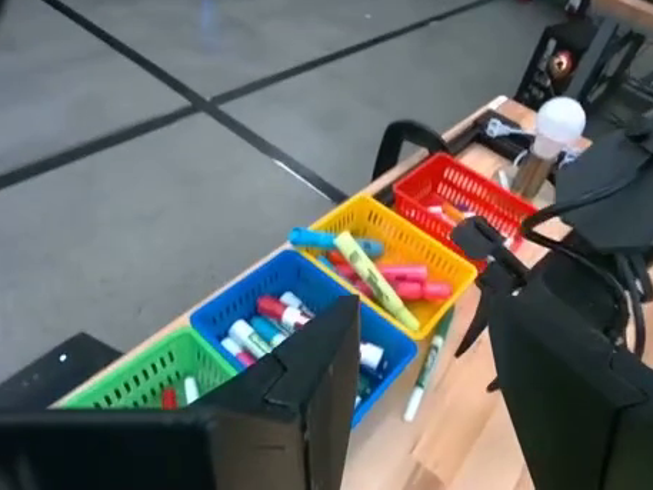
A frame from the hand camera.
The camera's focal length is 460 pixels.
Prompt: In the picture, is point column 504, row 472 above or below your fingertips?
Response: Below.

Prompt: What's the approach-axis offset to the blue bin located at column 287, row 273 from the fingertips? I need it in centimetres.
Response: 30.2

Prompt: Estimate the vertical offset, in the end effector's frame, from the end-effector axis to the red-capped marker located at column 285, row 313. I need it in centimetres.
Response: down 14.6

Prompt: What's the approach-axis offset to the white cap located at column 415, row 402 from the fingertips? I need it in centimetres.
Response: 23.7

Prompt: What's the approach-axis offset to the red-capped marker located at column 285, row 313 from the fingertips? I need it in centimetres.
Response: 26.3

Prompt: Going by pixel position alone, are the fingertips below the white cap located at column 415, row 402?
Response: No.

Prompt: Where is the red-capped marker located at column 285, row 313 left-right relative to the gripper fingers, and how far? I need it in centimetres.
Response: left 10.1

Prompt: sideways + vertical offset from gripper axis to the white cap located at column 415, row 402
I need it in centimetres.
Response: right 1.3 and down 22.0

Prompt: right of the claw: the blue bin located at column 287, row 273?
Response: No.

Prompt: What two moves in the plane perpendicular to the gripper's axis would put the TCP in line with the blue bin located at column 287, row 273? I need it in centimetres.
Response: left 10.5 and down 12.6

